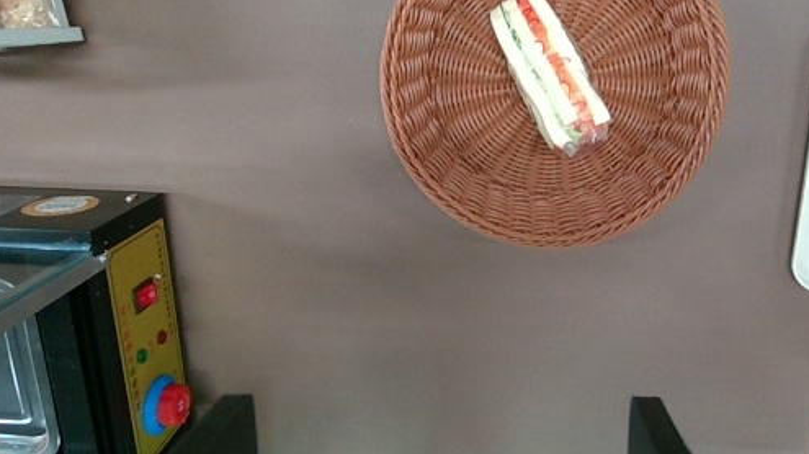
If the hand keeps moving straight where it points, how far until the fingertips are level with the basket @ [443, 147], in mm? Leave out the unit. 439
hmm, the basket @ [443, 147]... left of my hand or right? left
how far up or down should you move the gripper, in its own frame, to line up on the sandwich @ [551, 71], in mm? up by 98
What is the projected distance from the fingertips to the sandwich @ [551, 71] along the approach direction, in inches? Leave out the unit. 13.5
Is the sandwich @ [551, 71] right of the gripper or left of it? right
